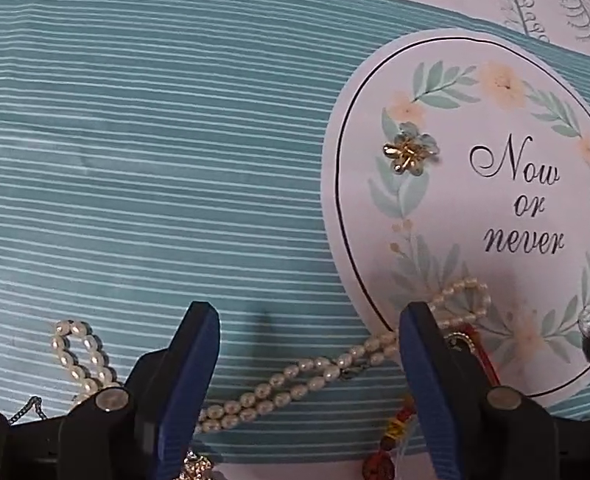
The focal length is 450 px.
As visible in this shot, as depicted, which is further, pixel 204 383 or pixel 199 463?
pixel 199 463

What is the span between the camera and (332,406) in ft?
0.548

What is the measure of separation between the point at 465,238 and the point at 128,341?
0.150m

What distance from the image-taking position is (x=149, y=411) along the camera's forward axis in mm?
79

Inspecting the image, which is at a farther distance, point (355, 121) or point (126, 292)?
point (355, 121)

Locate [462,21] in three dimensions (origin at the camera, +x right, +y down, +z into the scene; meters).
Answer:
(0.100, -0.129, 0.233)

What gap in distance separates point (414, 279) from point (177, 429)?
128mm

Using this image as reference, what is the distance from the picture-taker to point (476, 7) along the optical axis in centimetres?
24.0

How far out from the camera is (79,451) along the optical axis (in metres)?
0.066

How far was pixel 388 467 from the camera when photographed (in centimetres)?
15.6

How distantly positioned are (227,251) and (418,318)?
0.286 feet

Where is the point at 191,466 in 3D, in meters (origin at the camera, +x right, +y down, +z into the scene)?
(-0.037, 0.083, 0.147)

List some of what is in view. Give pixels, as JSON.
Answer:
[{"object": "pearl necklace", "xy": [315, 374]}]

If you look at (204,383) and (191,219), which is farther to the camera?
(191,219)

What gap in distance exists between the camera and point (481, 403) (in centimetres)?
7.9

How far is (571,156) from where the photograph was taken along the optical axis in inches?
8.85

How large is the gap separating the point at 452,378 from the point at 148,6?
0.681ft

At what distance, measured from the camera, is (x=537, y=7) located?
257 mm
